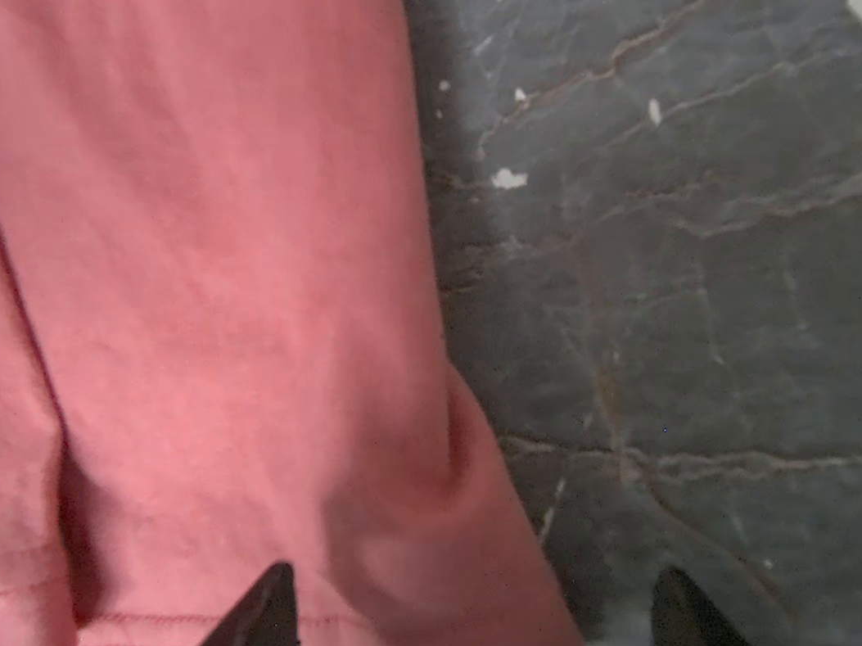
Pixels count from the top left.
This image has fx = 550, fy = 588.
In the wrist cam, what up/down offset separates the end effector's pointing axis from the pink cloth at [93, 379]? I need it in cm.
Up: 1.6 cm.
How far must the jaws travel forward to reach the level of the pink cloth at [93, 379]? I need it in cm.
Approx. 3.4 cm.
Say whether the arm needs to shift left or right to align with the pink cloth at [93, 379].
Left.
